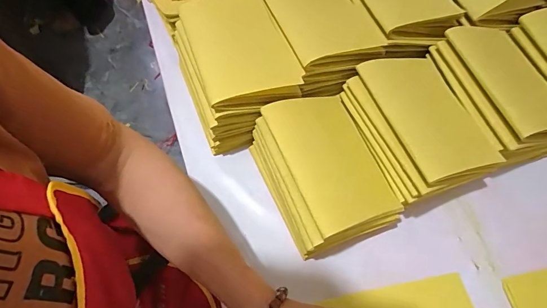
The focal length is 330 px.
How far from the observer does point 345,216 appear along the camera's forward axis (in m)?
0.344

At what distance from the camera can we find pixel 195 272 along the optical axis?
0.287 metres

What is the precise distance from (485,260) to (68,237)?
1.467ft

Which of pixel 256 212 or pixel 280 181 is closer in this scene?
pixel 280 181

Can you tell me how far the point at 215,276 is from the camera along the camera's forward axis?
27.6 cm

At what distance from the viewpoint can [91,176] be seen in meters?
0.283

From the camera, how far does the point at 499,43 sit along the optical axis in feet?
1.385

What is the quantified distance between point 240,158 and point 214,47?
191mm

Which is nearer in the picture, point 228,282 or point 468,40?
point 228,282

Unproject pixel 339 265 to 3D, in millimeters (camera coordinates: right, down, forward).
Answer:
(79, 135, 403)

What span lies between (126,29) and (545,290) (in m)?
1.971

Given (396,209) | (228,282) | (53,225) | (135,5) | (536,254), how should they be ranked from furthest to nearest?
(135,5) > (536,254) > (396,209) > (228,282) > (53,225)

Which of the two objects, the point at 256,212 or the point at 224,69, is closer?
the point at 256,212

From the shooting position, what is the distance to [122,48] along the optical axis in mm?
1619

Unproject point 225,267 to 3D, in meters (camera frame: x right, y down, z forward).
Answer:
(-0.039, 0.093, 0.276)

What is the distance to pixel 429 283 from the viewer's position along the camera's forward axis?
0.321 m

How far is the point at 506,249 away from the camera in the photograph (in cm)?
41.8

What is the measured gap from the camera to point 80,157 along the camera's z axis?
0.889ft

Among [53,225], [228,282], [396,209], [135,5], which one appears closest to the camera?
[53,225]

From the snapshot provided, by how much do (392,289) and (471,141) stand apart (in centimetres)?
20.4

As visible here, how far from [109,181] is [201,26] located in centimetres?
30.1

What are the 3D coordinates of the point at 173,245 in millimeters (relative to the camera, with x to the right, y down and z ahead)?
(-88, 81, 294)

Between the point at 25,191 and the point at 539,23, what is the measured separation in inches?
23.84
